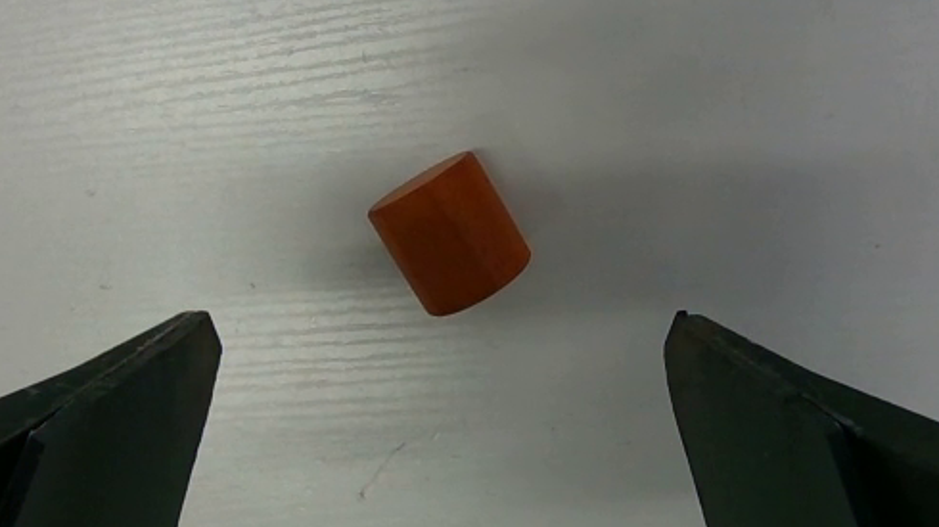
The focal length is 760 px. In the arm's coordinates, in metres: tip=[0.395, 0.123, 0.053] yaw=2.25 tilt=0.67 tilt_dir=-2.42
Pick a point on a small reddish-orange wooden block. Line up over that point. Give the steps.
Small reddish-orange wooden block: at (453, 238)
Where the gripper would land: (441, 296)
Gap right in the image ≈ 0.003 m
Gap up in the image ≈ 0.014 m
Image right, in the arm's axes = (cos(yaw), sin(yaw)) = (cos(2.25), sin(2.25)) = (-0.628, 0.778)
Image up, in the arm's axes = (-sin(yaw), cos(yaw)) = (-0.778, -0.628)
Move = gap right × image right + gap up × image up = 0.003 × (-0.628, 0.778) + 0.014 × (-0.778, -0.628) = (-0.013, -0.006) m
Goal = tip + move = (0.395, 0.123) + (-0.013, -0.006) = (0.382, 0.117) m
Length of the move = √((-0.013)² + (-0.006)²) = 0.014 m
Already lined up (within 0.02 m)? 0.014 < 0.02, so yes
